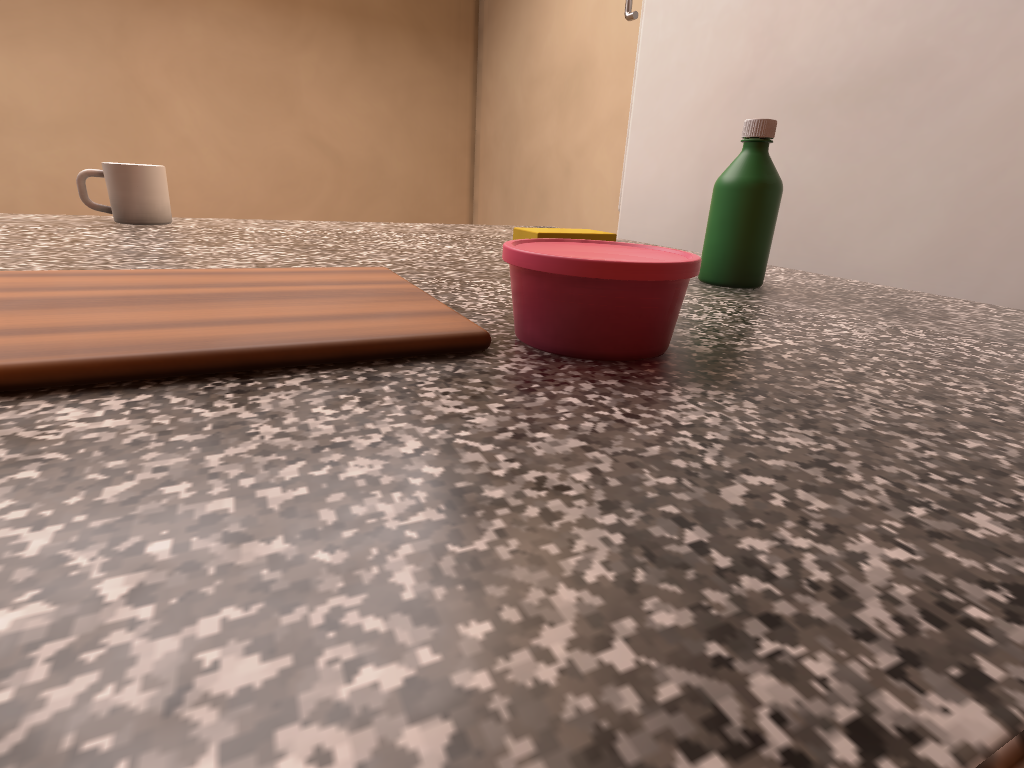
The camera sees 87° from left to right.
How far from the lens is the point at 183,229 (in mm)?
789

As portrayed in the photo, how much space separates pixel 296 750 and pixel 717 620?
8.6 centimetres

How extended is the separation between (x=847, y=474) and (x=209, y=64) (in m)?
2.775

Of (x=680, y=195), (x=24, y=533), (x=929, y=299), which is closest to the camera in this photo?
(x=24, y=533)

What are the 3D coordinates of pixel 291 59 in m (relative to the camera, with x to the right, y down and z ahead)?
(-0.951, -1.400, 2.316)

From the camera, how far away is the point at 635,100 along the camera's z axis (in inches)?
43.89

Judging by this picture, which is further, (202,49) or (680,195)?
(202,49)

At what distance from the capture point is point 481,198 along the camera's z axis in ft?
9.114

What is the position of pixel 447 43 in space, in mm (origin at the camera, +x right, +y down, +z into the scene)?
(-308, -1626, 2563)

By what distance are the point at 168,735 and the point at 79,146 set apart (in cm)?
278.9

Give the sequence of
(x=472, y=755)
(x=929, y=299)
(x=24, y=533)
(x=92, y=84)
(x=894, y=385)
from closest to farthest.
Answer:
1. (x=472, y=755)
2. (x=24, y=533)
3. (x=894, y=385)
4. (x=929, y=299)
5. (x=92, y=84)

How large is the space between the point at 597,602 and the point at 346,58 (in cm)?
283.9

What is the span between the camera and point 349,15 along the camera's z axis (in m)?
2.354

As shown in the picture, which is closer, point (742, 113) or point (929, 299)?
point (929, 299)

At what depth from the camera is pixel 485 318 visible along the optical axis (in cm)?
37.0

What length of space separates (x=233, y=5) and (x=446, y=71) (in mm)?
917

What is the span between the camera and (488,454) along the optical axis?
7.24 inches

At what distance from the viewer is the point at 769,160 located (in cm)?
52.3

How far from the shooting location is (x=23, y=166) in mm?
2058

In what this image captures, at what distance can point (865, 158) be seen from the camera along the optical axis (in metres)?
0.724

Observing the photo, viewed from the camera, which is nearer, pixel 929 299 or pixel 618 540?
pixel 618 540

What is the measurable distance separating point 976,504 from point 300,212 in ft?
9.037

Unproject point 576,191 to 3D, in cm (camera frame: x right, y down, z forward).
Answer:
(24.1, -71.8, 200.3)
